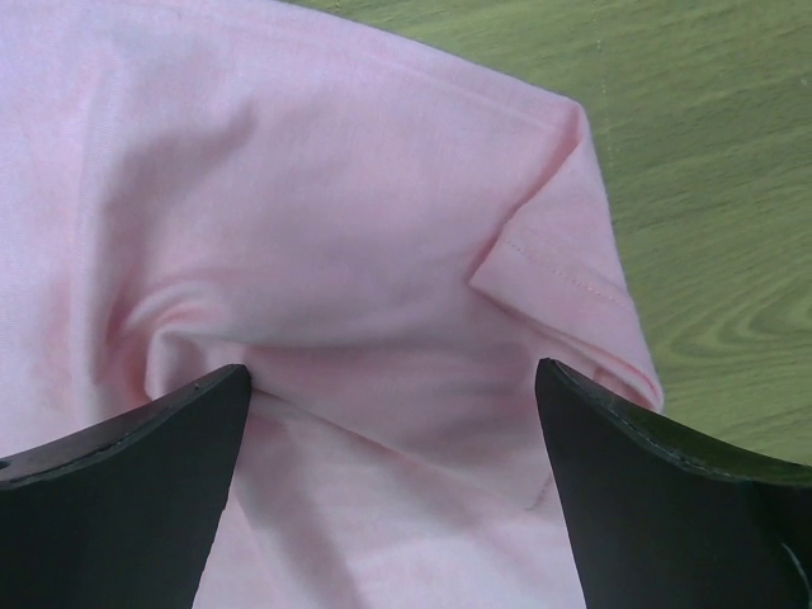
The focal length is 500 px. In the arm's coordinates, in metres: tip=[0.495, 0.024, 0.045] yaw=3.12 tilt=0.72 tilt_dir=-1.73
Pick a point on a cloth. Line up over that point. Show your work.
Cloth: at (302, 196)
Going straight down, the gripper lands at: (389, 366)
Offset right in the picture ~ -0.023 m
Offset up in the picture ~ 0.052 m
Picture right, in the arm's axes = (cos(yaw), sin(yaw)) = (cos(3.12), sin(3.12)) = (-1.000, 0.022)
Picture up, in the arm's axes = (-sin(yaw), cos(yaw)) = (-0.022, -1.000)
Move = offset right * picture right + offset up * picture up = -0.023 * (-1.000, 0.022) + 0.052 * (-0.022, -1.000) = (0.022, -0.053) m
New position = tip + move = (0.495, 0.024) + (0.022, -0.053) = (0.517, -0.029) m
Length of the move = sqrt(0.022**2 + (-0.053)**2) = 0.057 m
Lined up before the move (within 0.02 m)? 0.057 >= 0.02, so no
